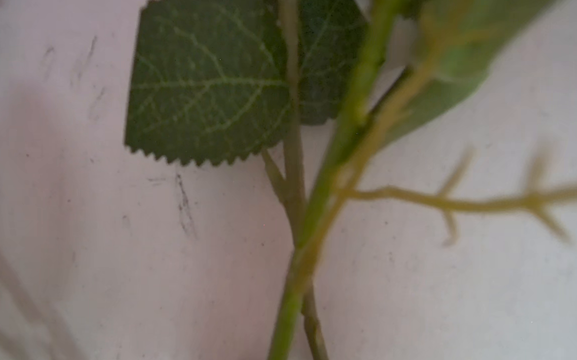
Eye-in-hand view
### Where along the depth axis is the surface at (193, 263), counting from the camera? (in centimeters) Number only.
9.1

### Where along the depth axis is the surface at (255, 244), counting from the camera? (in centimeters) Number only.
9.2

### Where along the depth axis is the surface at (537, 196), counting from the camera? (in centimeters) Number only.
9.5

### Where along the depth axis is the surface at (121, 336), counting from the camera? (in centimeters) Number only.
8.9

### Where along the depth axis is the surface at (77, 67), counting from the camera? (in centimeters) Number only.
8.6

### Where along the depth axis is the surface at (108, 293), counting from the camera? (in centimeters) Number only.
8.9

